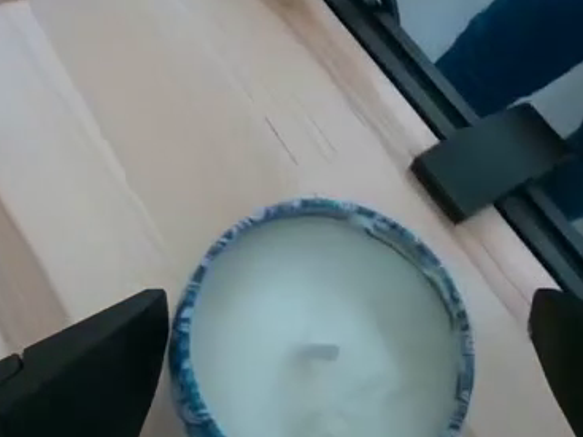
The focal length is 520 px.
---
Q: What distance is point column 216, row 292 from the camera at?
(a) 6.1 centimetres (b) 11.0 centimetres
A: (b) 11.0 centimetres
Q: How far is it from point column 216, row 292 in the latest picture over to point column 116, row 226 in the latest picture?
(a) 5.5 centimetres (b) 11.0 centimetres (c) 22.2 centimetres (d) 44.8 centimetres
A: (a) 5.5 centimetres
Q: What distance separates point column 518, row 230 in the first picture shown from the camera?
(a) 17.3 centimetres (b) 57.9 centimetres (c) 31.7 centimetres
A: (a) 17.3 centimetres
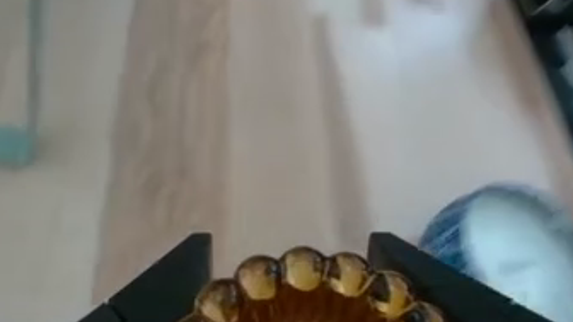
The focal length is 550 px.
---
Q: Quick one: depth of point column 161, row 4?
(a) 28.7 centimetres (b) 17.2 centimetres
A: (a) 28.7 centimetres
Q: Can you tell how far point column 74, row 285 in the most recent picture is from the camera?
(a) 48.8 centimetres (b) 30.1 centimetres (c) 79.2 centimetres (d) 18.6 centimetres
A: (d) 18.6 centimetres
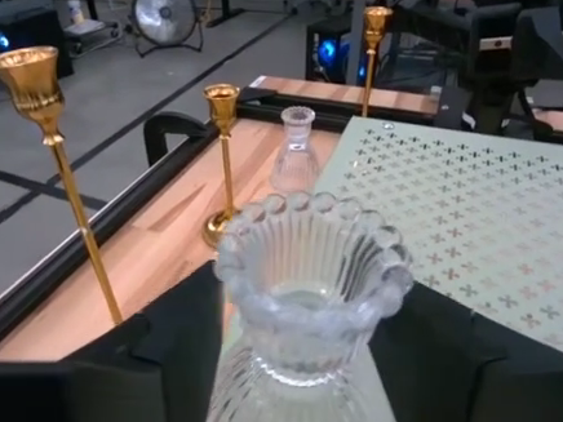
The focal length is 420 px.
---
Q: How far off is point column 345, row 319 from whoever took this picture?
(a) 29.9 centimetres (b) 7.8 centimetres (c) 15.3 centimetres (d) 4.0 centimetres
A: (b) 7.8 centimetres
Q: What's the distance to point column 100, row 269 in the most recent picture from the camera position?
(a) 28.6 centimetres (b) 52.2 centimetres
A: (a) 28.6 centimetres
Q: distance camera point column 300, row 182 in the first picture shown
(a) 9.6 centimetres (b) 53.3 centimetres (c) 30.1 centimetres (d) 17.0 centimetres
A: (d) 17.0 centimetres
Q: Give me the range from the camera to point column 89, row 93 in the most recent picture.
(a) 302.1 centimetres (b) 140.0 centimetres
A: (a) 302.1 centimetres
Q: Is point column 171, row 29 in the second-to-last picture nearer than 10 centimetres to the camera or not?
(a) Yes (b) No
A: (b) No
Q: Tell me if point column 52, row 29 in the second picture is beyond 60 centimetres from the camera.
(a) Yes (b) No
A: (b) No
